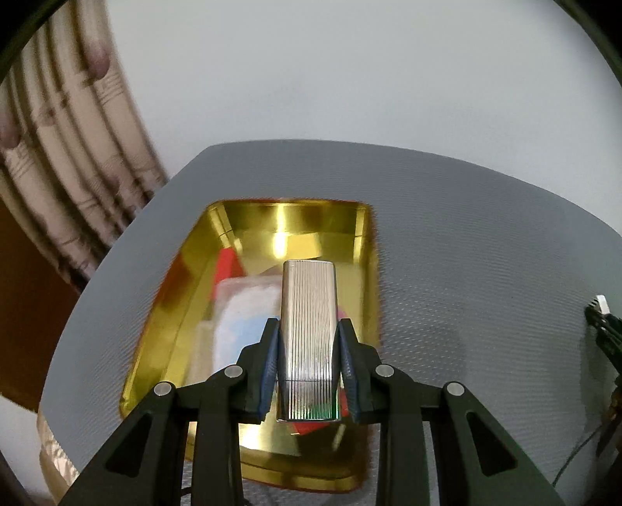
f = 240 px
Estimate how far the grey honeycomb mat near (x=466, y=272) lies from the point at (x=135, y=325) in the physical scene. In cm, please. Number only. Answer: 36.0
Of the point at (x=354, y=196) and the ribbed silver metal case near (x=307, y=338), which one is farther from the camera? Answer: point at (x=354, y=196)
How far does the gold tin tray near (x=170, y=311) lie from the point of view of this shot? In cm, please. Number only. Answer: 20.6
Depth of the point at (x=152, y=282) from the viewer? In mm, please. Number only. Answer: 247
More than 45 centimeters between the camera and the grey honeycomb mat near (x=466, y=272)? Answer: nope
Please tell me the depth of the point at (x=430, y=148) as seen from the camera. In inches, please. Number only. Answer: 14.2
